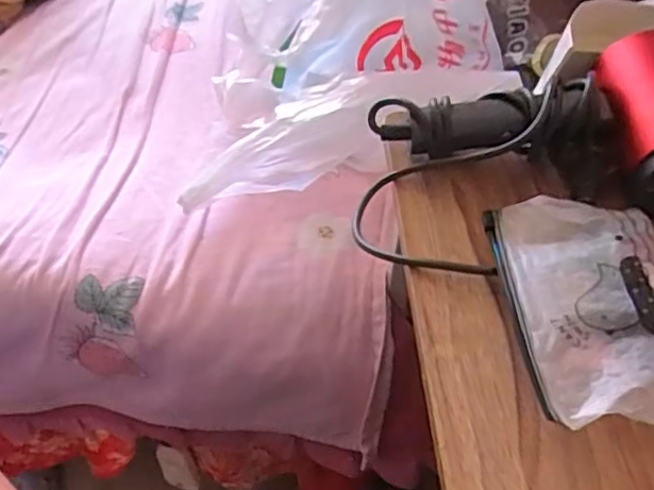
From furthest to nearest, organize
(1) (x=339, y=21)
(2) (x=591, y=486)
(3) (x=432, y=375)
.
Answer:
(1) (x=339, y=21) > (3) (x=432, y=375) > (2) (x=591, y=486)

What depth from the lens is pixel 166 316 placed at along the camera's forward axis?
0.656 meters

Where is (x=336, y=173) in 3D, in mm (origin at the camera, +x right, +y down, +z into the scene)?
(8, -81, 768)

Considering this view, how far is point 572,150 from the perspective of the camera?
1.622 ft

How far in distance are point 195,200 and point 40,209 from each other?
19.6cm

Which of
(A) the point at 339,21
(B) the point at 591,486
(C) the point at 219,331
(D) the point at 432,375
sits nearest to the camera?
(B) the point at 591,486

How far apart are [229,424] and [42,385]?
0.228 metres

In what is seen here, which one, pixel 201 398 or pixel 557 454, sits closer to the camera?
pixel 557 454

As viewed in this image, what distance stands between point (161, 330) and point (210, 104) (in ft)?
1.176

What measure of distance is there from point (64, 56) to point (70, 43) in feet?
0.095

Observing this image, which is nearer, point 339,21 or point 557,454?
point 557,454

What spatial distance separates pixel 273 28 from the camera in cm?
87.0

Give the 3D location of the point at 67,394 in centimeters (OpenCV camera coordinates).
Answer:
(-31.1, 18.0, 74.5)

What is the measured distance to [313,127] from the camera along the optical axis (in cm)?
66.5

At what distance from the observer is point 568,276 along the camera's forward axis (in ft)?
1.386

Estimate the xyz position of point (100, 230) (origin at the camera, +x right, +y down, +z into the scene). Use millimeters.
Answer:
(-253, -17, 705)

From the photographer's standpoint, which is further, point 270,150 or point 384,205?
point 384,205

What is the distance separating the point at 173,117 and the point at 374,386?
451mm

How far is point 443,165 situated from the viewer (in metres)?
0.500

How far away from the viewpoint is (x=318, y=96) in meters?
0.710

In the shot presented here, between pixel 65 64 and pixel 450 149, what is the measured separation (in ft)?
2.342

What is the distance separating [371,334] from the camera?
0.660 meters

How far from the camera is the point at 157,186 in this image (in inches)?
30.22
